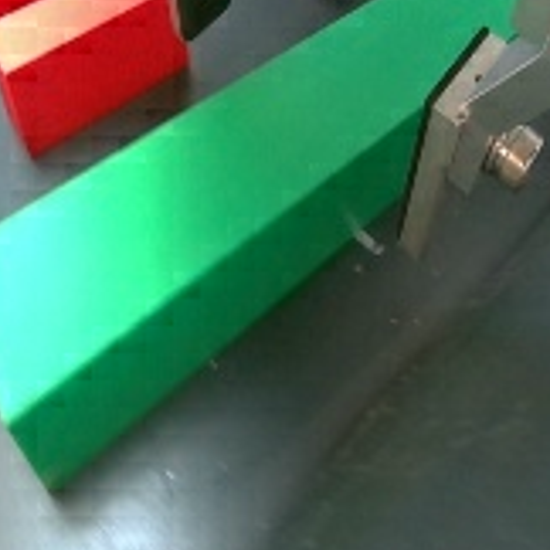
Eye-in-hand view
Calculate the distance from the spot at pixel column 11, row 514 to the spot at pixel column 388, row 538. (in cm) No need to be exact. 9 centimeters.
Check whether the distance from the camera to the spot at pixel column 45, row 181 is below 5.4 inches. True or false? False.
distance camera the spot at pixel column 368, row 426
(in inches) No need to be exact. 6 inches.
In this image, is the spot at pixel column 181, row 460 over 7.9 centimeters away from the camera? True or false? True.
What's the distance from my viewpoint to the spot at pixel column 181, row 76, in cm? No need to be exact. 21 centimeters.
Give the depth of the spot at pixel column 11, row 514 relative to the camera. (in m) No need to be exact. 0.14 meters.
